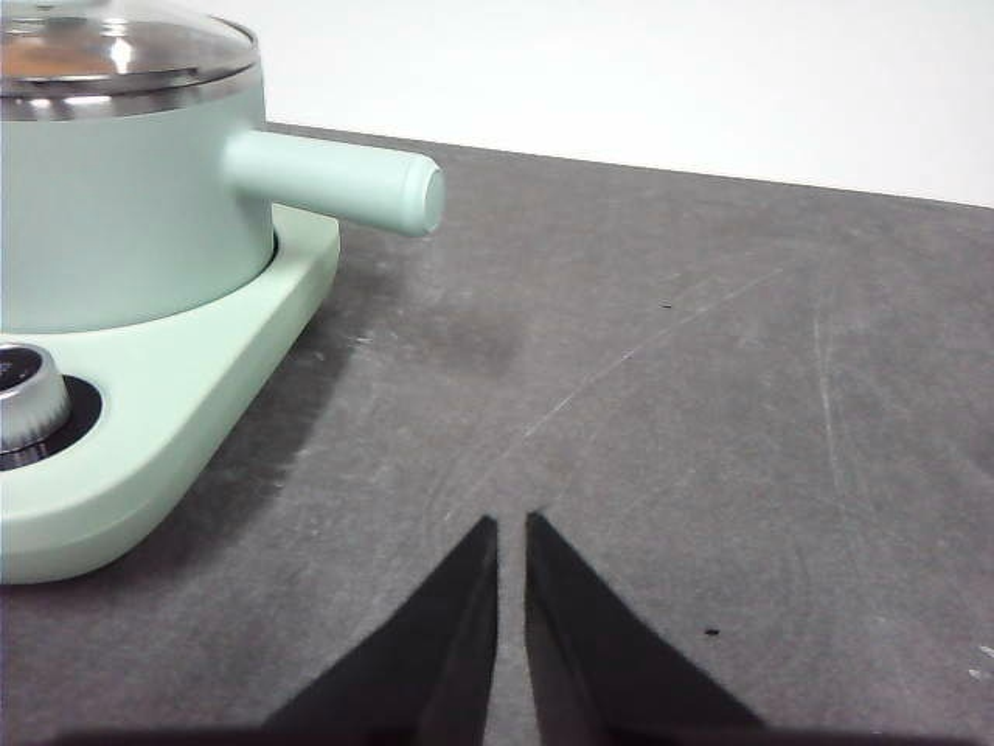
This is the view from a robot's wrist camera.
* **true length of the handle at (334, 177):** 9 centimetres
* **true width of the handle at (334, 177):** 3 centimetres
